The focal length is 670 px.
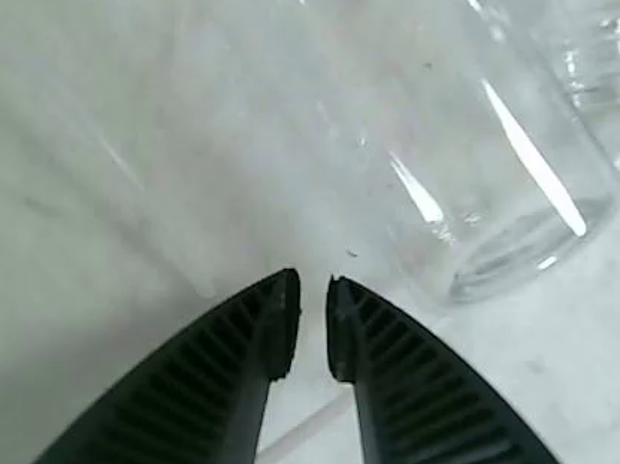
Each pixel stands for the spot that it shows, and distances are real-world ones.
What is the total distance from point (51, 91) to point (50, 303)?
0.048 meters

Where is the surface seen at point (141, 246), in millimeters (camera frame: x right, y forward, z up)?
(-39, 160, -3)

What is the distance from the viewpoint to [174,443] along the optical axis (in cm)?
9.3

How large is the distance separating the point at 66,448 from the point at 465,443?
53 millimetres

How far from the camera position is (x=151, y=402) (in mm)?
101

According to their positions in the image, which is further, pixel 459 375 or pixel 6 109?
pixel 6 109

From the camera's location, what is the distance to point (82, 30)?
15.7 centimetres

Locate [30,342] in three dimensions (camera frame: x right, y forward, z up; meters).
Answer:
(-0.062, 0.156, -0.025)

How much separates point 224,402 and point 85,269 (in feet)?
0.227

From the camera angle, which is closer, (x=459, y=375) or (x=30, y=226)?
(x=459, y=375)

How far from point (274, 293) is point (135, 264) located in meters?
0.044

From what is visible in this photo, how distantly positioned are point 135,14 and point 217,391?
96 mm

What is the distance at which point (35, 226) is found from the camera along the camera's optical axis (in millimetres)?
156

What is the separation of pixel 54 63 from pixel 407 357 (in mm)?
105

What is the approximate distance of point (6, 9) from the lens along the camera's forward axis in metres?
0.154

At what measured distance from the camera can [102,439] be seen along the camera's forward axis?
0.092 meters

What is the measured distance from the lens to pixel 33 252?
0.511ft

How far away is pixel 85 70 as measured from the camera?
157 mm

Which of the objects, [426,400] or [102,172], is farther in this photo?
[102,172]

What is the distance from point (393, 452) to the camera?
0.091 m

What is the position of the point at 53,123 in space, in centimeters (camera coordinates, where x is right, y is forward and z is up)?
(-5.8, 15.7, 2.5)
